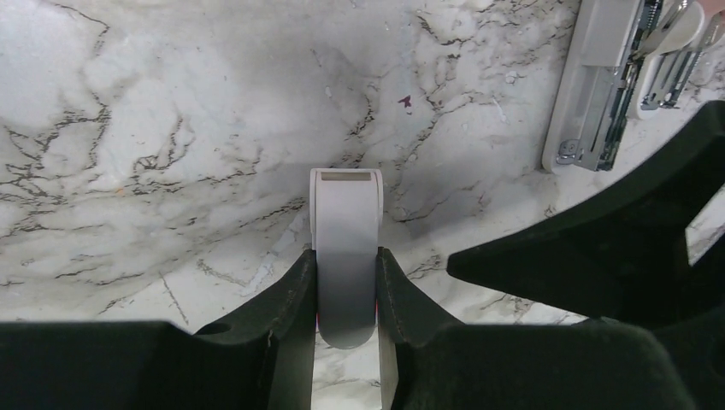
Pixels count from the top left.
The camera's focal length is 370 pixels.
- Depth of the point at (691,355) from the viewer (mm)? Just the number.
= 75
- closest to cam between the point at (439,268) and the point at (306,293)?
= point at (306,293)
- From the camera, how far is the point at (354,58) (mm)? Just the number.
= 156
